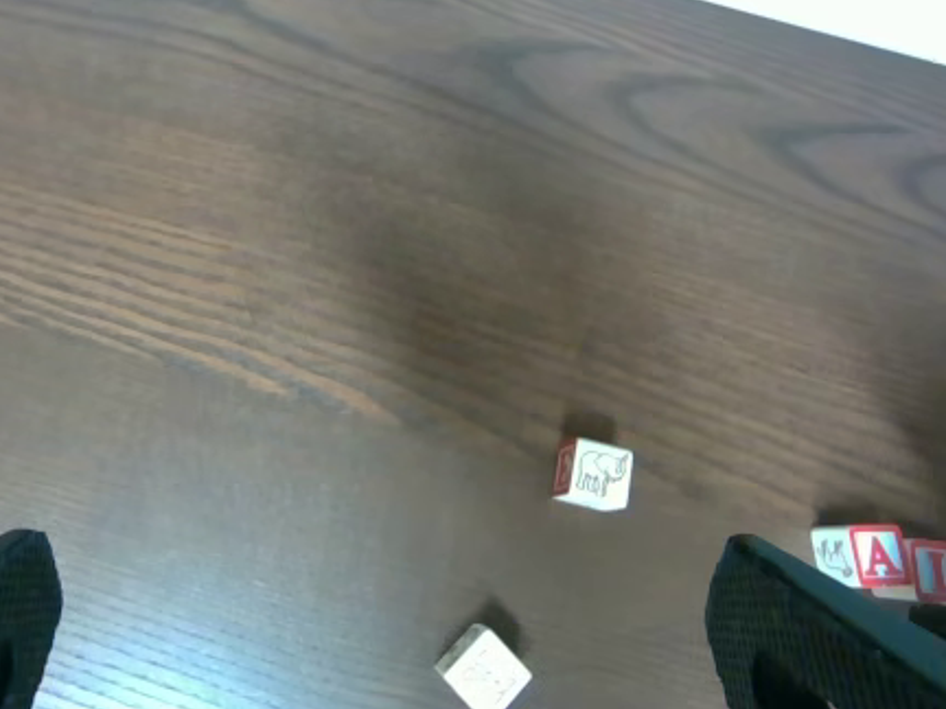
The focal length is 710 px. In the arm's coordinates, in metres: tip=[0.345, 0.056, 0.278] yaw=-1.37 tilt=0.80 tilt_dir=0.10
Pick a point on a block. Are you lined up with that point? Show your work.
Block: at (482, 668)
Going straight down, the gripper lands at: (314, 568)
Offset right in the image ≈ 0.078 m
Offset up in the image ≈ -0.043 m
Image right, in the arm's axes = (cos(yaw), sin(yaw)) = (cos(-1.37), sin(-1.37)) = (0.199, -0.980)
Image up, in the arm's axes = (-sin(yaw), cos(yaw)) = (0.980, 0.199)
Move = offset right × image right + offset up × image up = 0.078 × (0.199, -0.980) + (-0.043) × (0.980, 0.199) = (-0.027, -0.085) m
New position = tip + move = (0.345, 0.056) + (-0.027, -0.085) = (0.318, -0.029) m
Length of the move = √((-0.027)² + (-0.085)²) = 0.089 m
Lined up (within 0.02 m)? 0.089 ≥ 0.02, so no
